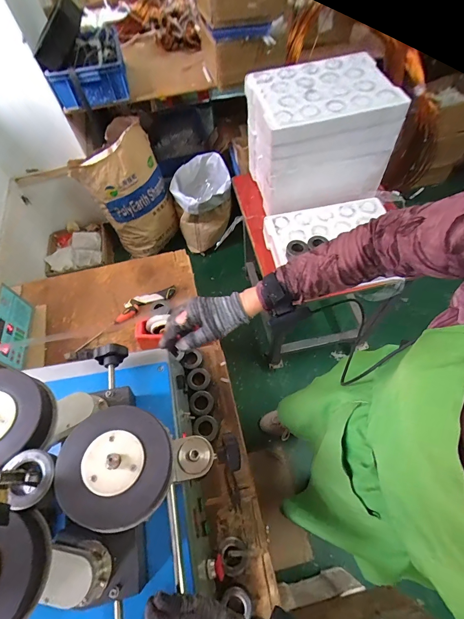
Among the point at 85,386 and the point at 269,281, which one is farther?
the point at 85,386

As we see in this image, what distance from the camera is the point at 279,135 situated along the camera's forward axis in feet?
2.674

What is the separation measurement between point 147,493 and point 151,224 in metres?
1.531

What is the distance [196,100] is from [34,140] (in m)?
1.334

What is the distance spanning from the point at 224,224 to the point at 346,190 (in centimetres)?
84.5

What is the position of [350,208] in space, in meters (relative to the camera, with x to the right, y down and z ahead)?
(0.374, -0.318, 0.987)

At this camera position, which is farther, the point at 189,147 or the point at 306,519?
the point at 189,147

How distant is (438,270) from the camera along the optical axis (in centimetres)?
33.6

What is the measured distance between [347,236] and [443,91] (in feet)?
6.343

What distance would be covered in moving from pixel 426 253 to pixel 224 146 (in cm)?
169.0

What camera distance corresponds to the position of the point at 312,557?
1.115m

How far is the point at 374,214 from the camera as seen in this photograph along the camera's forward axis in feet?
3.292

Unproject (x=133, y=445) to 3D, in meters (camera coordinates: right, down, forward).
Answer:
(-0.122, 0.168, 0.387)

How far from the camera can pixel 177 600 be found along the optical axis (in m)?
0.373

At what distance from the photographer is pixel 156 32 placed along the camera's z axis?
1561 millimetres

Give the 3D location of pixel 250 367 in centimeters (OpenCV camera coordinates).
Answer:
(9.2, 28.2, 152.0)

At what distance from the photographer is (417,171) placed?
175.7 centimetres

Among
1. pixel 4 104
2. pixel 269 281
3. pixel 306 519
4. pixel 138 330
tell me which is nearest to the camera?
pixel 269 281

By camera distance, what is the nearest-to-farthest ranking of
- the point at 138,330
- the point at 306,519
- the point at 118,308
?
the point at 306,519 → the point at 138,330 → the point at 118,308

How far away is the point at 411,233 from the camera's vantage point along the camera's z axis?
34.0 centimetres

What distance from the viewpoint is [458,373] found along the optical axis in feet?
0.776

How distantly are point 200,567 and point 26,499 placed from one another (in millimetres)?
387

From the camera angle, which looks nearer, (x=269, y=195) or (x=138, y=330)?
(x=138, y=330)
